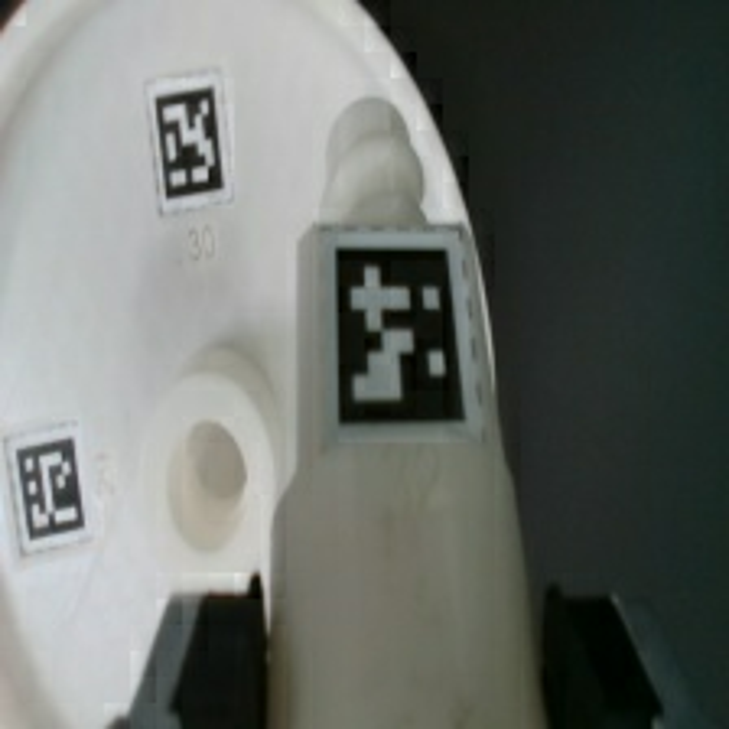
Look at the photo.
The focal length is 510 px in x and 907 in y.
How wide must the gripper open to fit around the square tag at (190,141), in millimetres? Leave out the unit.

25

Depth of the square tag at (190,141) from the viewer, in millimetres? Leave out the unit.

182

